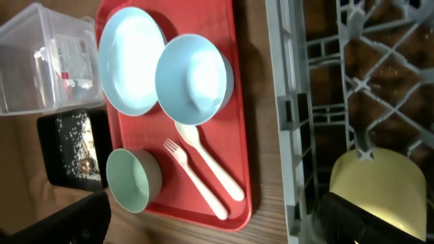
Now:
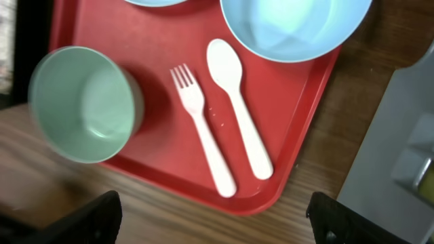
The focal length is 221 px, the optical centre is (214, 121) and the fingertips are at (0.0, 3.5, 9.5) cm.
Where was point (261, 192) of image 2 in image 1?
[243, 210]
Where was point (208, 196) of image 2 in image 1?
[213, 221]
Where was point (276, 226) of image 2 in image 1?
[268, 236]
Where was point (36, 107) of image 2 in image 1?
[109, 188]
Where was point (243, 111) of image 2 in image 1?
[207, 156]
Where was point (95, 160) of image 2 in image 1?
[139, 210]
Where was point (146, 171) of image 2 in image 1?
[175, 211]
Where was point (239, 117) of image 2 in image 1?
[206, 160]
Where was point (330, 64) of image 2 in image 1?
[240, 104]
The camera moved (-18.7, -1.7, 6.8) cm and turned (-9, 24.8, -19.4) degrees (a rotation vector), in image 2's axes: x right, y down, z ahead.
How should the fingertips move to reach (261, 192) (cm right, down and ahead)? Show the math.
Same point in image 1: (243, 210)
Lens distortion: small
Corrected for the turn = (243, 210) rotated by (9, -24.8, 19.4) degrees = (121, 164)
Disparity in x = 121 - 261 = -140 px
Pixels from centre = 121 - 214 = -93 px
Depth = (focal length * move right - pixels from centre * move ahead) / disparity = (221 * (-18.7) - (-93) * 6.8) / (-140) = (-4132.7 - (-632.4)) / (-140) = -3500.3 / (-140) = 25.0 cm
Right of the camera = (x - centre x) * depth / focal length = (261 - 214) * 25.0 / 221 = 5.3 cm
Down from the camera = (y - centre y) * depth / focal length = (192 - 121) * 25.0 / 221 = 8.0 cm
From the fingertips = (right, down, depth) - fingertips = (5.3, 8.0, 25.0) - (0.0, 3.5, 9.5) = (5.3, 4.5, 15.5) cm
Between the fingers? no
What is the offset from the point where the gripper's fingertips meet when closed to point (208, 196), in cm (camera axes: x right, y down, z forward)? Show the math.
Same point in image 1: (213, 221)
Lens distortion: small
Corrected for the turn = (213, 221) rotated by (9, -24.8, 19.4) degrees = (84, 169)
Disparity in x = 84 - 208 = -124 px
Pixels from centre = 84 - 214 = -130 px
Depth = (focal length * move right - pixels from centre * move ahead) / disparity = (221 * (-18.7) - (-130) * 6.8) / (-124) = (-4132.7 - (-884)) / (-124) = -3248.7 / (-124) = 26.2 cm
Right of the camera = (x - centre x) * depth / focal length = (208 - 214) * 26.2 / 221 = -0.7 cm
Down from the camera = (y - centre y) * depth / focal length = (196 - 121) * 26.2 / 221 = 8.9 cm
From the fingertips = (right, down, depth) - fingertips = (-0.7, 8.9, 26.2) - (0.0, 3.5, 9.5) = (-0.7, 5.4, 16.7) cm
Between the fingers? no
